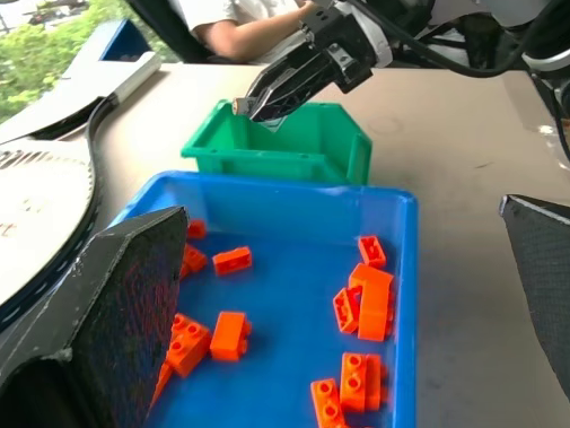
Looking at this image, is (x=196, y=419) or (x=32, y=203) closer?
(x=196, y=419)

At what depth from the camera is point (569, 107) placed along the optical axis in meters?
0.344

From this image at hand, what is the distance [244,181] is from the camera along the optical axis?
374mm

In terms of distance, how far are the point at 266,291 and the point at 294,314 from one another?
3.1 cm

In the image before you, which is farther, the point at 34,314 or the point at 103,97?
the point at 103,97

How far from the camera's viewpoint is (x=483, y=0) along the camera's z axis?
30.1 cm

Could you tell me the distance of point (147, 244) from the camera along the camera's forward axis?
0.258 feet

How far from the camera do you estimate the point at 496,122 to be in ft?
1.799

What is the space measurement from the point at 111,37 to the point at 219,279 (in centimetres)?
96.0

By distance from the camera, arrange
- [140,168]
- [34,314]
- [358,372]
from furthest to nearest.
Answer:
[140,168] > [358,372] > [34,314]

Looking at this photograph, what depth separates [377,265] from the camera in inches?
13.73

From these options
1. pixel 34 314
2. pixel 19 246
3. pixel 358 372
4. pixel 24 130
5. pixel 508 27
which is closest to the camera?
pixel 34 314

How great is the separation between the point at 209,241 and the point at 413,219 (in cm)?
18.2

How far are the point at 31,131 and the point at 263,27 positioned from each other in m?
0.567

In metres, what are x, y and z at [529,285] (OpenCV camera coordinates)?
(0.050, 0.015, 0.089)

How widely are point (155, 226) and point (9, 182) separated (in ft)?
1.717

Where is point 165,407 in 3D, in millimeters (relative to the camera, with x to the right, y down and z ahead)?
(-74, 120, 284)

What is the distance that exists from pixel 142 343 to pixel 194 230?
0.338 m

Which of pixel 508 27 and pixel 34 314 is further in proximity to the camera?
pixel 508 27

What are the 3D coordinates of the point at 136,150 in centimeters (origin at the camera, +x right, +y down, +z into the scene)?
(-18.7, -7.9, 56.9)

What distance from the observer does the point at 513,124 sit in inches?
21.28

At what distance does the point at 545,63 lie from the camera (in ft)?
1.081

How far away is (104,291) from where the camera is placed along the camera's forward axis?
0.064m
